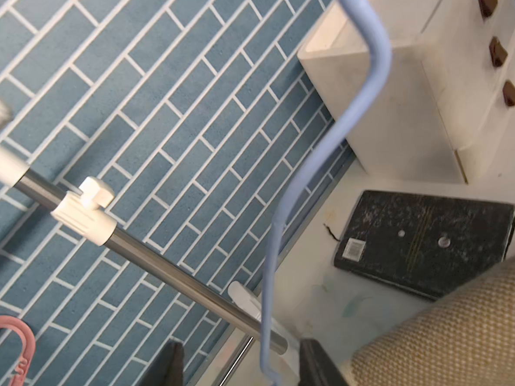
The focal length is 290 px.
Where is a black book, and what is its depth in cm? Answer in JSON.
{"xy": [424, 243], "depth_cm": 43.0}
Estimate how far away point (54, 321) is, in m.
0.472
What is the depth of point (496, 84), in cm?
43.0
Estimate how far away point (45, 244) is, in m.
0.440
